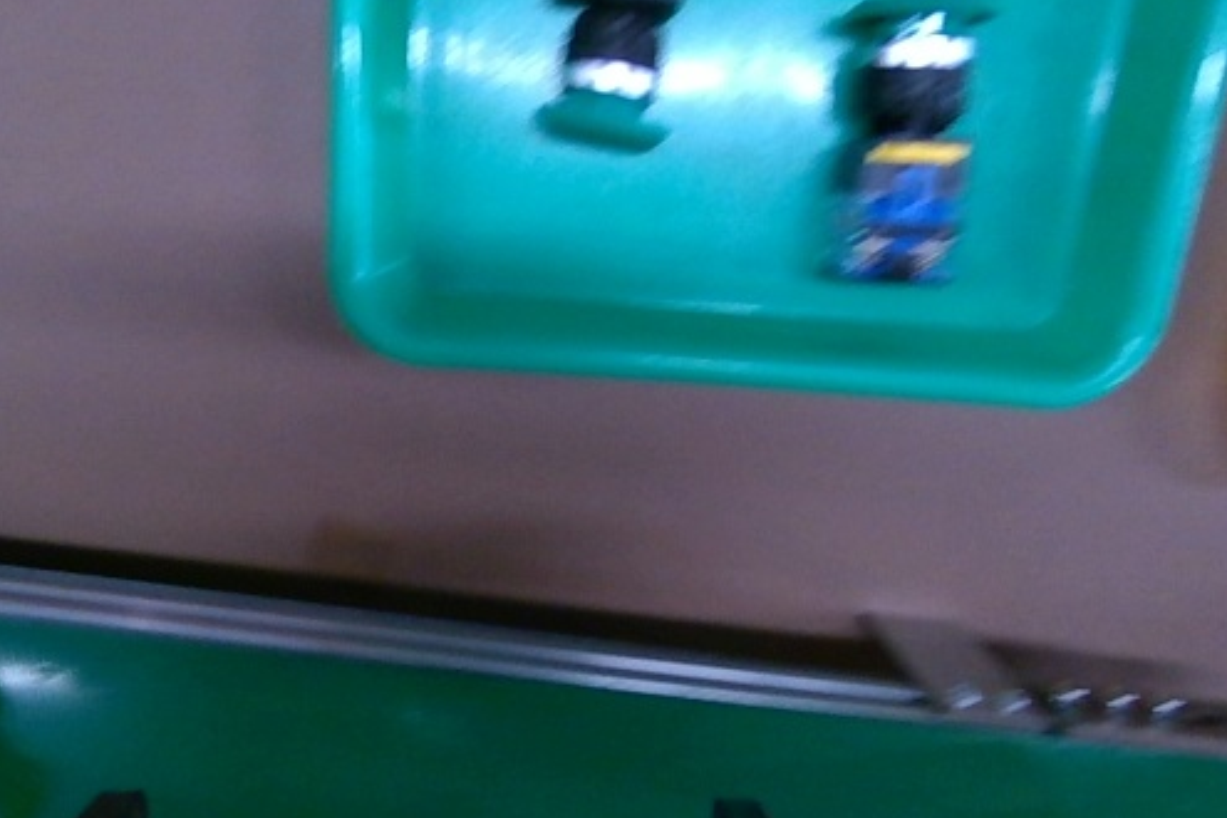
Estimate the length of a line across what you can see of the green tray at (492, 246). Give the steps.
Real size ≈ 25.1 cm
Edge pixels: (335, 141), (1213, 141)
Size in the image = 1213 - 335 = 878 px
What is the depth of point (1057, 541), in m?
0.330
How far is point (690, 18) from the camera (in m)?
0.289
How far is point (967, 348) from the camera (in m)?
0.302
